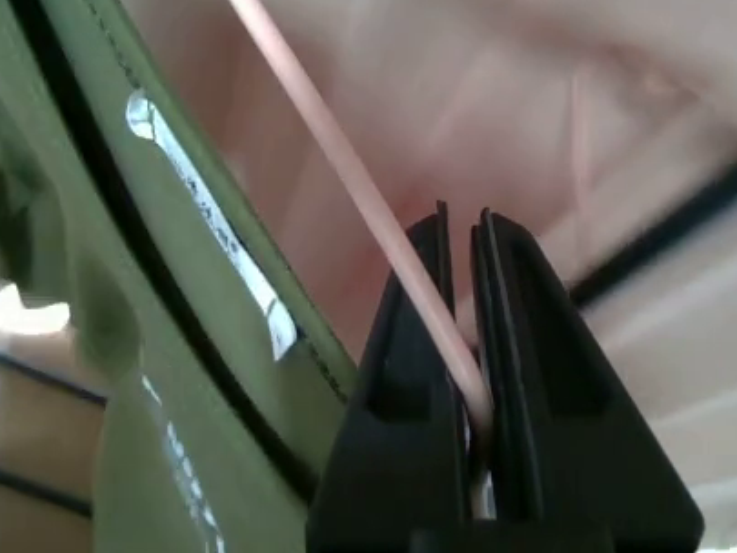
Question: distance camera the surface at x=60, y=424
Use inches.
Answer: It's about 38.4 inches away.

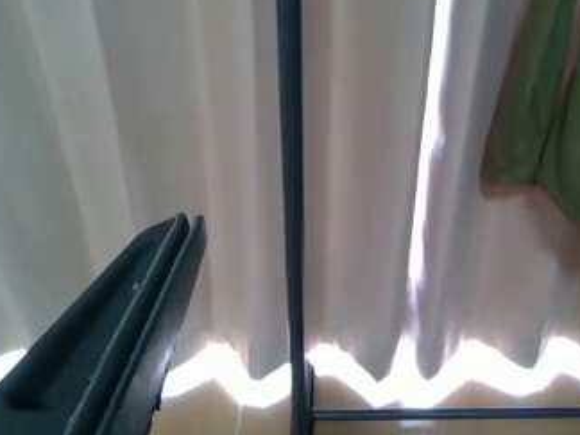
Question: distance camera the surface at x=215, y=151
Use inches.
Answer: It's about 31.6 inches away.

